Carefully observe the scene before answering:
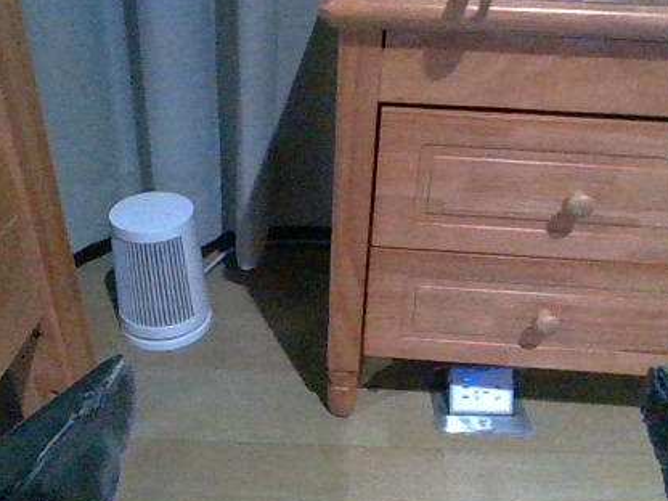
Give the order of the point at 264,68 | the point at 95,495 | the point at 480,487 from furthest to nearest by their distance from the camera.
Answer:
1. the point at 264,68
2. the point at 480,487
3. the point at 95,495

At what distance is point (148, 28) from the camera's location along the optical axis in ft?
2.83

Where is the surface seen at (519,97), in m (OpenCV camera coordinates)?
(0.163, -0.135, 0.565)

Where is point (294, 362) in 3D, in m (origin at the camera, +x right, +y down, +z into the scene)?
(-0.054, 0.154, 0.886)

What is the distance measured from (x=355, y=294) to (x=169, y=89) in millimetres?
427

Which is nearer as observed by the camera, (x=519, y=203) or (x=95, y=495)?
(x=95, y=495)

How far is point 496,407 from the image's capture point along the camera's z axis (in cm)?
78.7

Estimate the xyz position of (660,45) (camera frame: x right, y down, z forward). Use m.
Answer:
(0.274, -0.172, 0.536)

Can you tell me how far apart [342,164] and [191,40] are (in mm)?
390

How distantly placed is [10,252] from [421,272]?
0.39 meters

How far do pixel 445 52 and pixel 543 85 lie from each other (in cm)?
9.1

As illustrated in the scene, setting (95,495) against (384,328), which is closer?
(95,495)

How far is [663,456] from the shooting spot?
0.314 ft

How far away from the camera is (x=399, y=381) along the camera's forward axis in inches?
33.70

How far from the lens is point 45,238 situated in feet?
1.84

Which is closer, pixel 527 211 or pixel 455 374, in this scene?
pixel 527 211

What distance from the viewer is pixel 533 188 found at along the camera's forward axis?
0.62 meters

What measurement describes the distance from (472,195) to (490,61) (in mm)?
131

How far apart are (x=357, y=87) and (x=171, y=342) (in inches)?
19.66

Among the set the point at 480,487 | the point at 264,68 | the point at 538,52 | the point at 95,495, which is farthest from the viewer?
the point at 264,68

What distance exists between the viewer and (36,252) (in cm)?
54.1

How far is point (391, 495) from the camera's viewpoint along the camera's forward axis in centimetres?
70.9

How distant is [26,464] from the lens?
0.07 m
